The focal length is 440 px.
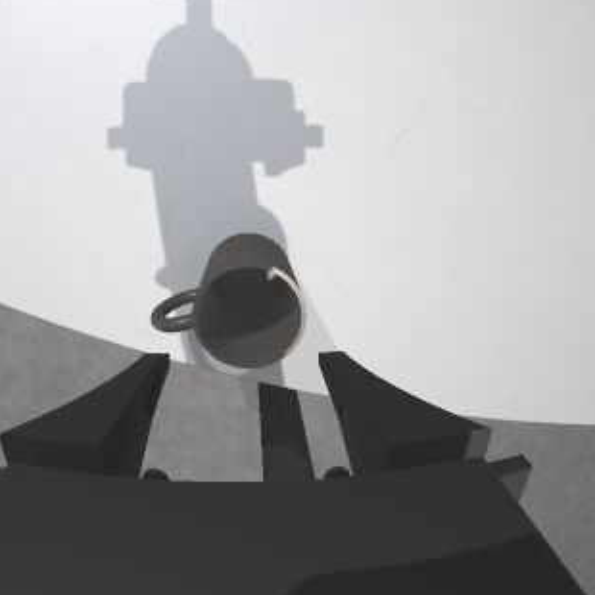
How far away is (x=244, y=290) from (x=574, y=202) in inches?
12.99

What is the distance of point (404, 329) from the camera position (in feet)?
1.27

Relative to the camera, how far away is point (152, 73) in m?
0.29

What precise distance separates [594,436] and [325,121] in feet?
6.94

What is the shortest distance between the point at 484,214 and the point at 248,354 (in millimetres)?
238

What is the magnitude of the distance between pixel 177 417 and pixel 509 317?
121.1 cm

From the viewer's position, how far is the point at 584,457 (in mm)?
1737

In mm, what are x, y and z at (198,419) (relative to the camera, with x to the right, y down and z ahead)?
(-316, 409, 1396)

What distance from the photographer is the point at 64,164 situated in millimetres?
309

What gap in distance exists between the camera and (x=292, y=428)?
2.721ft

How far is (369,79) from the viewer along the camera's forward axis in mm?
316

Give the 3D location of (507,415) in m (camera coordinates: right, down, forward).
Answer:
(0.230, 0.136, 0.439)

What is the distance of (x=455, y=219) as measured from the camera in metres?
0.36

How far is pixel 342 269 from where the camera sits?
1.190 feet
